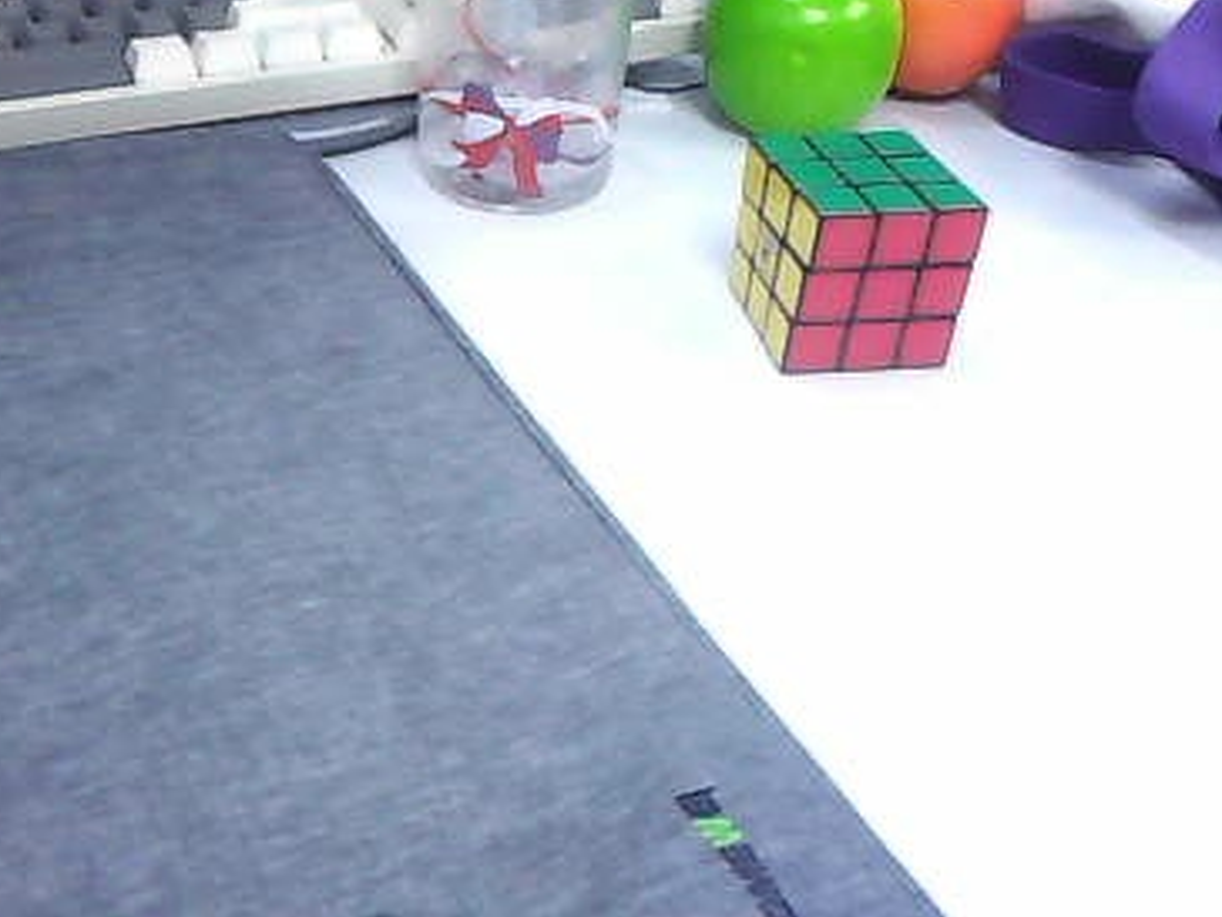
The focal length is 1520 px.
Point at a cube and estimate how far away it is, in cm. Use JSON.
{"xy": [861, 236], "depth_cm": 45.2}
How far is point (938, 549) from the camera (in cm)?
40.7
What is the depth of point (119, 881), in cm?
27.2
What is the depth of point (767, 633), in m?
0.38
